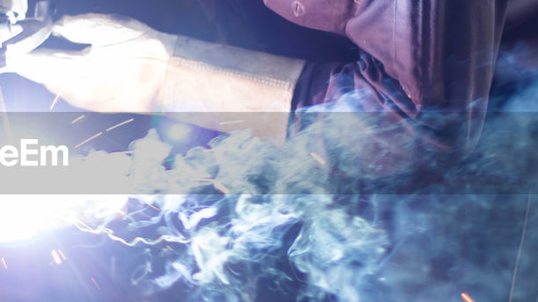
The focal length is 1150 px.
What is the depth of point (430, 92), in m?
1.28
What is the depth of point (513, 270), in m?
1.41
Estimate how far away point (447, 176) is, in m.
1.44
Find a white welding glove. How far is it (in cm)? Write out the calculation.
Pixel: (163, 75)
Endpoints: (10, 59), (292, 95)
Apparent size = √((292 - 10)² + (95 - 59)²) = 284 px
Real size ≈ 37.2 cm
Depth = focal length × real size / apparent size = 1150 × 37.2 / 284 = 150.6 cm
